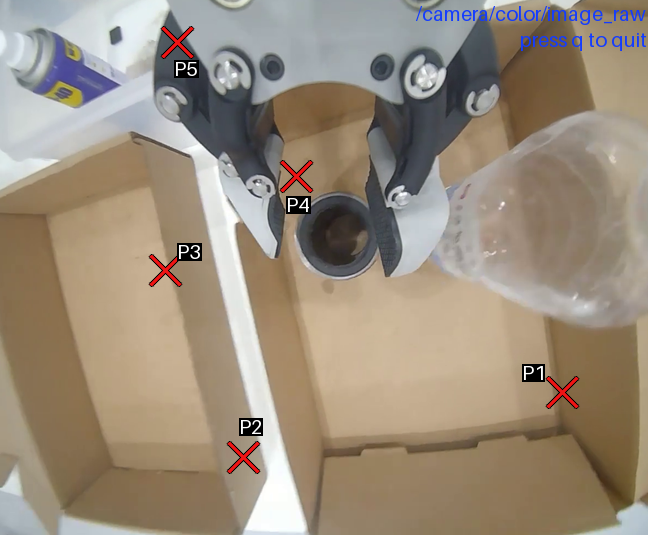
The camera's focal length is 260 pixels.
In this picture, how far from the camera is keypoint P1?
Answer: 20.0 centimeters.
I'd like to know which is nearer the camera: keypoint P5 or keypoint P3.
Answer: Keypoint P5.
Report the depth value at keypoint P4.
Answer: 22.4 centimeters.
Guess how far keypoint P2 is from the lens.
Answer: 22.1 centimeters.
